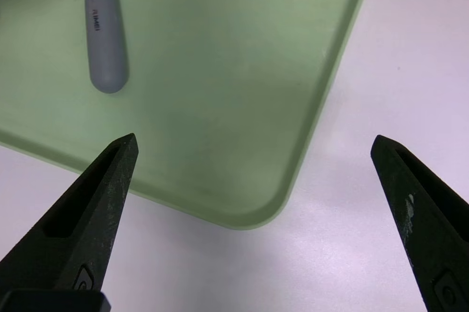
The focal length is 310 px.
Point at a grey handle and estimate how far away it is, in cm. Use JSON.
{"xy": [107, 58], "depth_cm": 19.9}
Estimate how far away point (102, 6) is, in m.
0.20
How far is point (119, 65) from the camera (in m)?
0.20
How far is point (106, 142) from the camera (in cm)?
22.7
